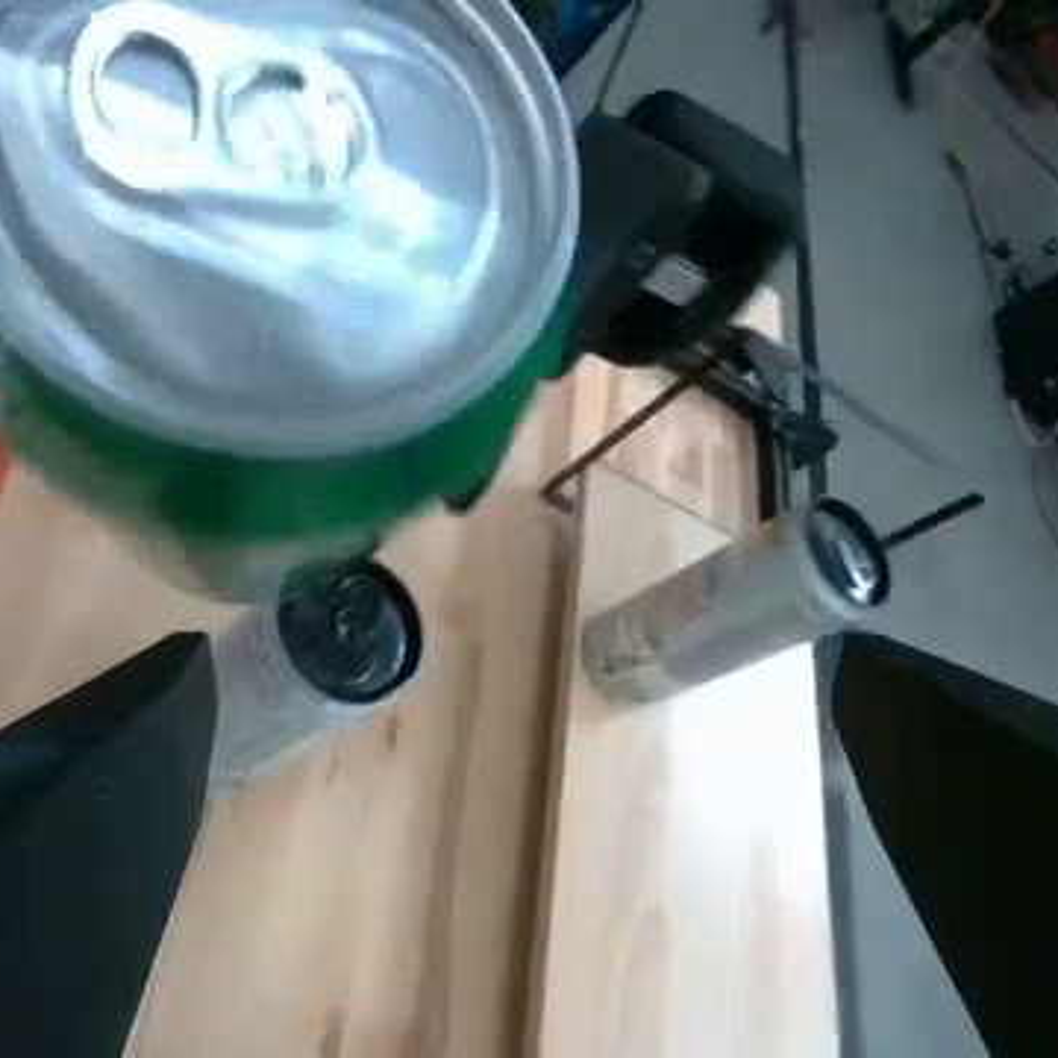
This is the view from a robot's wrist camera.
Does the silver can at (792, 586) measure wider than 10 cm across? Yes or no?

No

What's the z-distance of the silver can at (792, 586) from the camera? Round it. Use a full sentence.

By my estimate, the silver can at (792, 586) is 41 cm from the camera.

